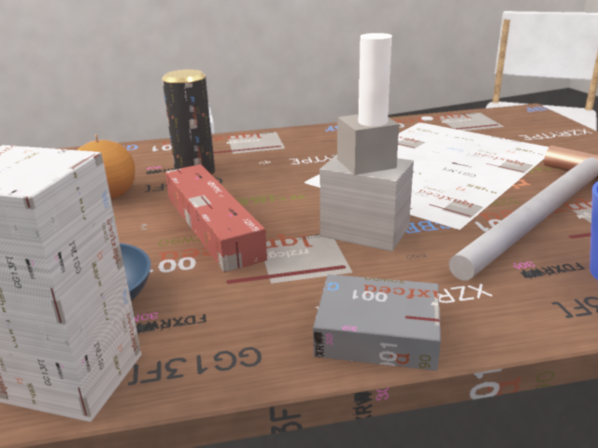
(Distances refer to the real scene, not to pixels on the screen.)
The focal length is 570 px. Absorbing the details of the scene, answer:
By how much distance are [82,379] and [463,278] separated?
12.90 inches

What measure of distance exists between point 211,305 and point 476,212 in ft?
1.048

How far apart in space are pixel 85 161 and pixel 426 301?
0.266m

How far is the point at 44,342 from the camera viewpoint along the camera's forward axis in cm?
34.9

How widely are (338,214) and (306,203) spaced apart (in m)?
0.099

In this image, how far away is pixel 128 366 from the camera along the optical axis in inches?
16.33

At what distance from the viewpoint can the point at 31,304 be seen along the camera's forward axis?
33.6cm

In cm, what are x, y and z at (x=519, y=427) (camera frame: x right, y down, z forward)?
(58.5, 54.4, 152.6)

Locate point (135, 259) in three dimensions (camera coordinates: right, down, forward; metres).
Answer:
(-0.151, 0.032, 0.519)

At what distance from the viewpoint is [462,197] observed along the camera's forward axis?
2.191 ft

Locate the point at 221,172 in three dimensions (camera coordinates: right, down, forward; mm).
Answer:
(-103, -70, 757)

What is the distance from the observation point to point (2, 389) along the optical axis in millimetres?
383

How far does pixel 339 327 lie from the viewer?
16.28 inches

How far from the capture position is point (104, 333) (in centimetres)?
37.9

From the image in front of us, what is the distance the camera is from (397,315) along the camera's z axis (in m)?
0.424

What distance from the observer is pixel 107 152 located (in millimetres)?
653
